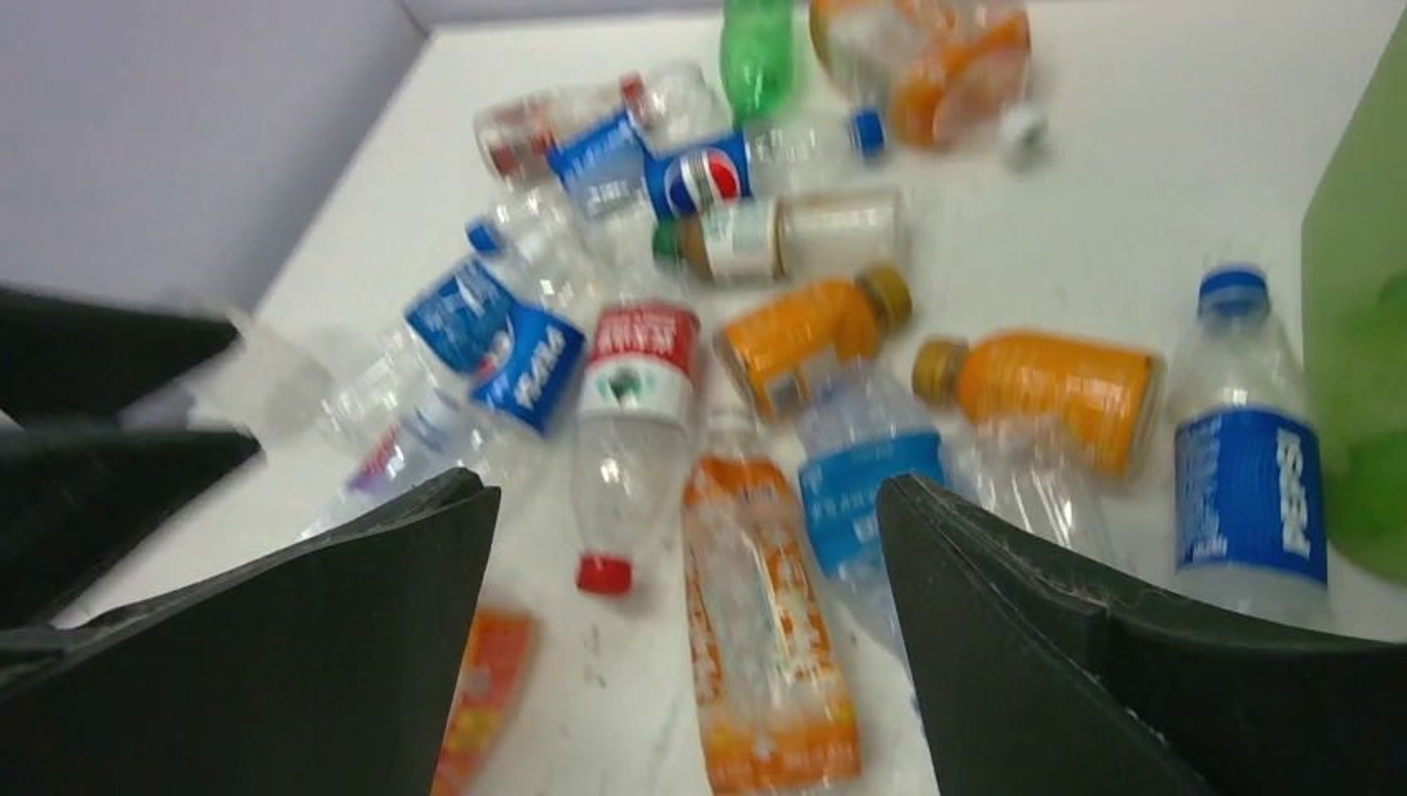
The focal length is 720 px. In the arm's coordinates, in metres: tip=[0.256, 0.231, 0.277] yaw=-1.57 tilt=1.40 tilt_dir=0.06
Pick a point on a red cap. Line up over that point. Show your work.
Red cap: at (608, 572)
Going straight down, the gripper lands at: (866, 675)
Error right in the image: about -0.131 m
Error up in the image: about 0.056 m
Image right, in the arm's axes = (cos(yaw), sin(yaw)) = (cos(-1.57), sin(-1.57)) = (0.001, -1.000)
Image up, in the arm's axes = (-sin(yaw), cos(yaw)) = (1.000, 0.001)
Move = error right * image right + error up * image up = -0.131 * (0.001, -1.000) + 0.056 * (1.000, 0.001) = (0.056, 0.131) m
New position = tip + move = (0.256, 0.231) + (0.056, 0.131) = (0.312, 0.362) m
Length of the move = sqrt(0.056^2 + 0.131^2) = 0.142 m
Lined up before moving (within 0.02 m)? 0.142 >= 0.02, so no
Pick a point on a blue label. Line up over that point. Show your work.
Blue label: at (1248, 451)
Going straight down, the gripper lands at: (866, 675)
Error right in the image: about 0.182 m
Error up in the image: about 0.074 m
Image right, in the arm's axes = (cos(yaw), sin(yaw)) = (cos(-1.57), sin(-1.57)) = (0.001, -1.000)
Image up, in the arm's axes = (-sin(yaw), cos(yaw)) = (1.000, 0.001)
Move = error right * image right + error up * image up = 0.182 * (0.001, -1.000) + 0.074 * (1.000, 0.001) = (0.074, -0.182) m
New position = tip + move = (0.256, 0.231) + (0.074, -0.182) = (0.330, 0.049) m
Length of the move = sqrt(0.074^2 + (-0.182)^2) = 0.196 m
Lined up before moving (within 0.02 m)? 0.196 >= 0.02, so no
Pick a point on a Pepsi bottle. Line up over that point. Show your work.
Pepsi bottle: at (783, 156)
Going straight down, the gripper lands at: (866, 675)
Error right in the image: about -0.013 m
Error up in the image: about 0.346 m
Image right, in the arm's axes = (cos(yaw), sin(yaw)) = (cos(-1.57), sin(-1.57)) = (0.001, -1.000)
Image up, in the arm's axes = (-sin(yaw), cos(yaw)) = (1.000, 0.001)
Move = error right * image right + error up * image up = -0.013 * (0.001, -1.000) + 0.346 * (1.000, 0.001) = (0.346, 0.013) m
New position = tip + move = (0.256, 0.231) + (0.346, 0.013) = (0.602, 0.244) m
Length of the move = sqrt(0.346^2 + 0.013^2) = 0.346 m
Lined up before moving (within 0.02 m)? 0.346 >= 0.02, so no
